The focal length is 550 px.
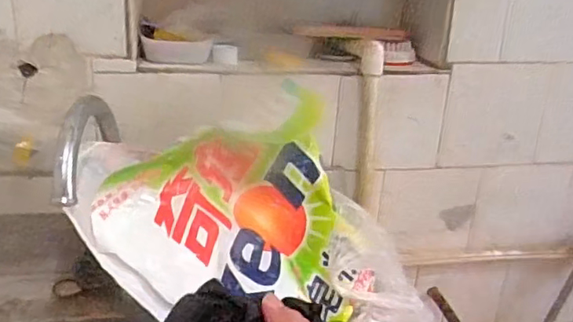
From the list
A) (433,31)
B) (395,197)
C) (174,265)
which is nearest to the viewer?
(174,265)

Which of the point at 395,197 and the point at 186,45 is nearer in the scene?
the point at 186,45

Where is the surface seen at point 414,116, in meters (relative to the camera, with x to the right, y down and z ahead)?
(0.175, -0.060, 0.752)

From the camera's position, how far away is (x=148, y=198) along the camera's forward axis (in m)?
0.569

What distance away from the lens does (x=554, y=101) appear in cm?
78.2

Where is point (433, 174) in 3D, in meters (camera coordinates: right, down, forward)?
(0.214, 0.020, 0.804)

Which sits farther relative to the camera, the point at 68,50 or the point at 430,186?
the point at 430,186

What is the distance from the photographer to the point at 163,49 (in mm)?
692

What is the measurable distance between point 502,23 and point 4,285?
2.285 feet

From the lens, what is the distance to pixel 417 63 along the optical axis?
2.386 feet

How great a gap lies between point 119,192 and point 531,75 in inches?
22.26

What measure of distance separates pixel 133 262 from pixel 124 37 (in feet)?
0.894

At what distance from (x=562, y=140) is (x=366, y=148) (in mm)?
304

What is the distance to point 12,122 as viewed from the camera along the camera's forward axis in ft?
2.142

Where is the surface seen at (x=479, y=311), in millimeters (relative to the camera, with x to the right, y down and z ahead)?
(329, 255, 939)

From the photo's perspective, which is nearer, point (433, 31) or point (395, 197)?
point (433, 31)

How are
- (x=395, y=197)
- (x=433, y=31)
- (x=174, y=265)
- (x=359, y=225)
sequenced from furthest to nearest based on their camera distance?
(x=395, y=197), (x=433, y=31), (x=359, y=225), (x=174, y=265)

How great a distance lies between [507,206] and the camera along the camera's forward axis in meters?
0.825

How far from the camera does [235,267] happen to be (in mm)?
583

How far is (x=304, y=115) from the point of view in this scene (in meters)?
0.583

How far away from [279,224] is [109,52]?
0.926 feet

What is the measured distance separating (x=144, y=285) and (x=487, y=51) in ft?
1.681

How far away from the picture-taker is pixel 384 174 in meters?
0.772
